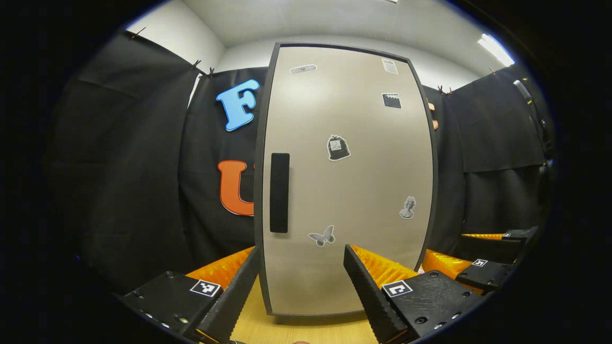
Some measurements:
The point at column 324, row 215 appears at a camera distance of 28 centimeters.
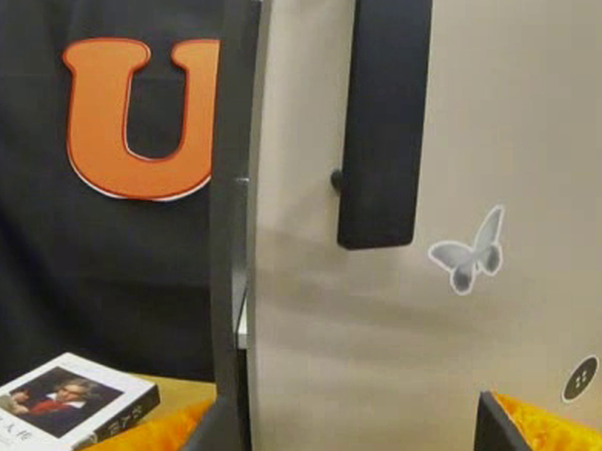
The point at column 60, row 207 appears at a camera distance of 76 centimeters.
